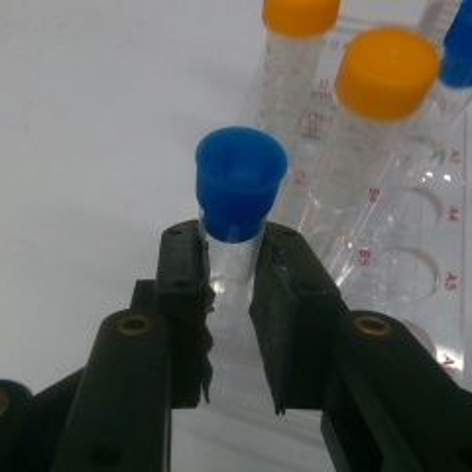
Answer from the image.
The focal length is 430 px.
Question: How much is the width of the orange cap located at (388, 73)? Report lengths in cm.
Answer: Probably around 2.0 cm.

